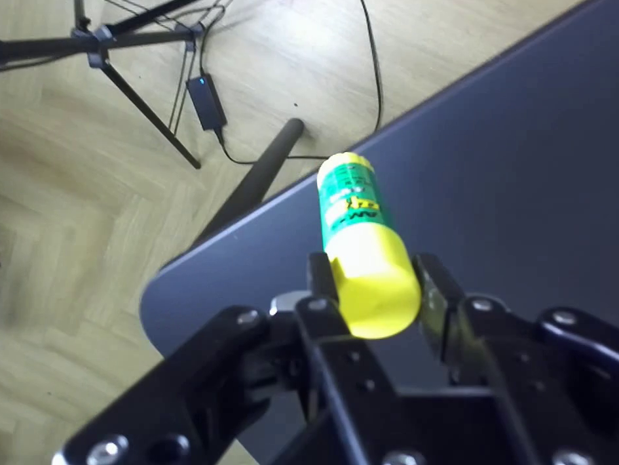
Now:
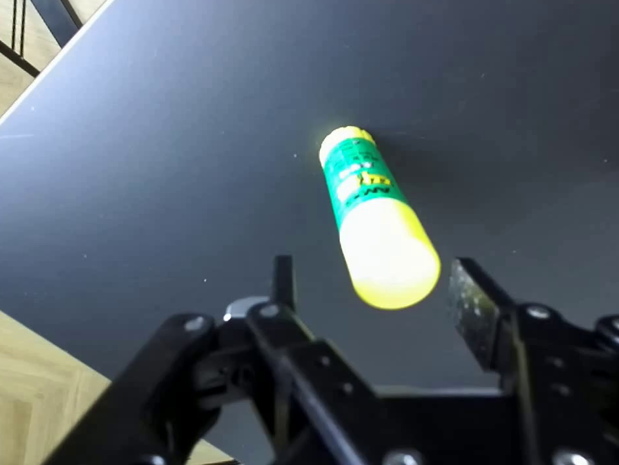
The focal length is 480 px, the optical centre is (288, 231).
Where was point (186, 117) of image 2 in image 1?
hidden
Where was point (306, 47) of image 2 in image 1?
[428, 231]
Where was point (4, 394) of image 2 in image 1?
[81, 408]
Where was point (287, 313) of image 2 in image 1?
on the gripper
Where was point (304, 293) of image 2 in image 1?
hidden
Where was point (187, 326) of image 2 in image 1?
on the gripper
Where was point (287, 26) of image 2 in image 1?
[417, 216]
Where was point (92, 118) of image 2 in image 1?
[272, 251]
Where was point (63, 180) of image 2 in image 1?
[240, 285]
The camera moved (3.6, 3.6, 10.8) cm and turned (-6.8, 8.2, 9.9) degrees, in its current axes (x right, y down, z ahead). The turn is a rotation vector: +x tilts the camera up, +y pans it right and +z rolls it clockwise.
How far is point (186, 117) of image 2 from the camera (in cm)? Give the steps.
Match in image 1: hidden, so can't triangulate
Depth ≈ 24.8 cm
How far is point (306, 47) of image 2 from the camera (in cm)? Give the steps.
Match in image 1: (428, 231)
Lens distortion: small
Corrected for the turn = (428, 231) rotated by (6.8, -8.2, -9.9) degrees = (350, 157)
Parallax in y = 157 − 47 = 110 px
Pixels from centre = 157 − 231 = -74 px
Depth = (focal length × move down − pixels from centre × move ahead) / parallax = (480 × 3.6 − (-74) × 10.8) / 110 = (1728 − (-799.2)) / 110 = 2527.2 / 110 = 23.0 cm
